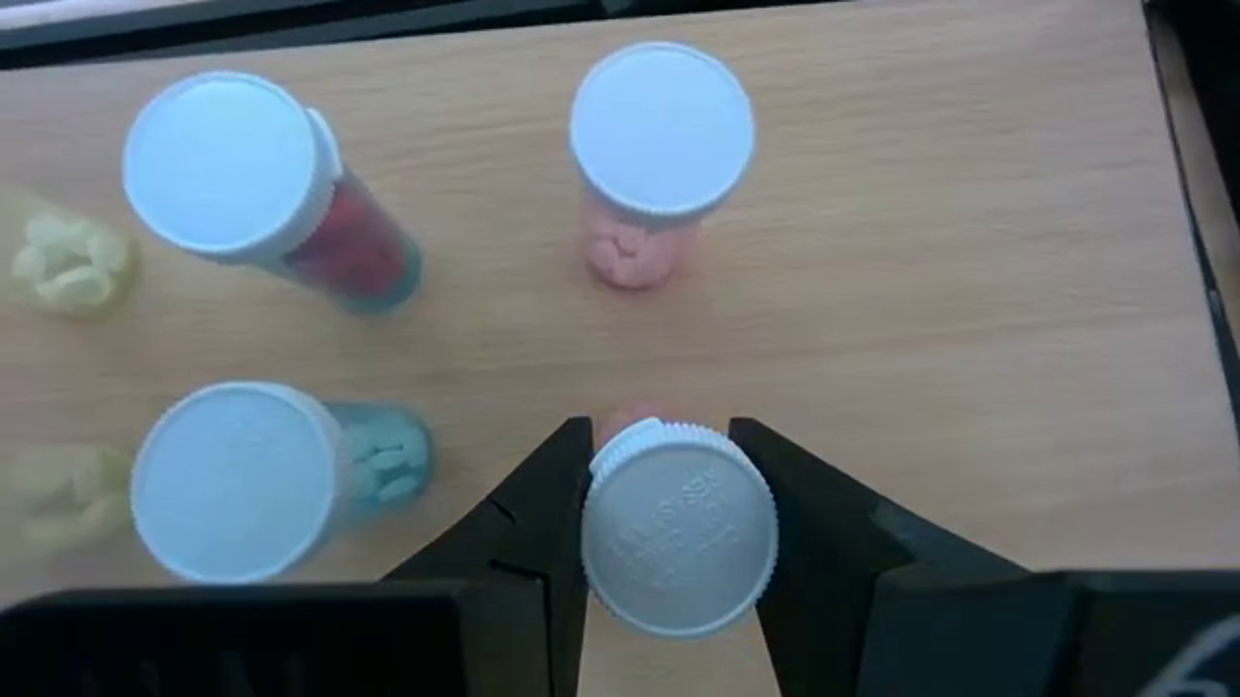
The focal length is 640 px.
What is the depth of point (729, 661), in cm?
14.2
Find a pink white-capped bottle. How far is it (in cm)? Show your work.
Location: (677, 527)
Edges: (665, 636), (696, 424)
Apparent span = √((696 - 665)² + (636 - 424)²) = 214 px
Real span ≈ 2.9 cm
Distance = focal length × real span / apparent span = 640 × 2.9 / 214 = 8.7 cm
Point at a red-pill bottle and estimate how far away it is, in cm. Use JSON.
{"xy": [221, 165], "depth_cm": 8.6}
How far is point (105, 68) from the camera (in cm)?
15.0
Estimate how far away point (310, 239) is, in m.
0.098
